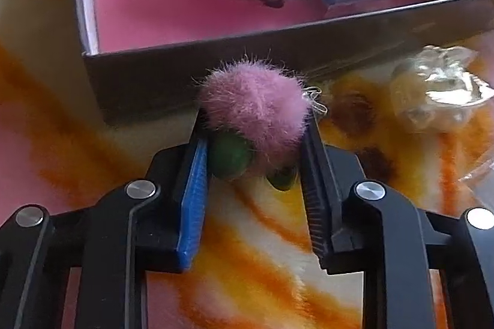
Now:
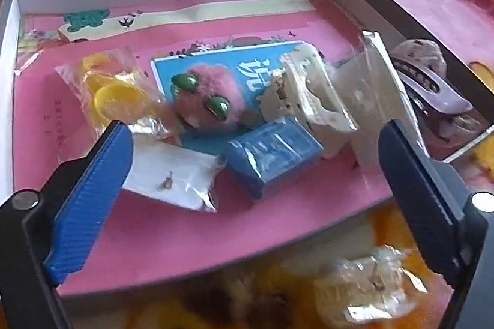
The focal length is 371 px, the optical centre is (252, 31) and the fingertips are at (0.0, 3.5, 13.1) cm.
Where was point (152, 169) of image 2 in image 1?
out of view
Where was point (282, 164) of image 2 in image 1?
out of view
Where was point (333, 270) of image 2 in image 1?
[407, 67]
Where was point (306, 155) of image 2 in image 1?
out of view
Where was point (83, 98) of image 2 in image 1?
out of view
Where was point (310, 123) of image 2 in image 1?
out of view
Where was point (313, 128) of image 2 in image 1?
out of view
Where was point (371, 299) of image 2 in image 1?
[446, 88]
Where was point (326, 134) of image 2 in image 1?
out of view
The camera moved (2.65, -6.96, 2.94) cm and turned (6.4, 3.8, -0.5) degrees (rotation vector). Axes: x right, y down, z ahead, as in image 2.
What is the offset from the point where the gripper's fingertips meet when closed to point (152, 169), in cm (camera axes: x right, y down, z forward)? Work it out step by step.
Same point in image 1: out of view, so can't triangulate
Depth ≈ 16.3 cm
Right of the camera ≈ -4.8 cm
Down from the camera ≈ 6.5 cm
Offset = (right, down, depth) − fingertips = (-4.8, 6.5, 16.3) − (0.0, 3.5, 13.1) = (-4.8, 3.0, 3.2) cm
Would closing now pinch that exact spot? no
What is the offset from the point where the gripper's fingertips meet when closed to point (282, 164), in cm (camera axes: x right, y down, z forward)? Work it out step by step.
Same point in image 1: out of view, so can't triangulate
Depth ≈ 16.9 cm
Right of the camera ≈ 1.4 cm
Down from the camera ≈ 6.4 cm
Offset = (right, down, depth) − fingertips = (1.4, 6.4, 16.9) − (0.0, 3.5, 13.1) = (1.4, 2.9, 3.8) cm
Would closing now pinch that exact spot? no
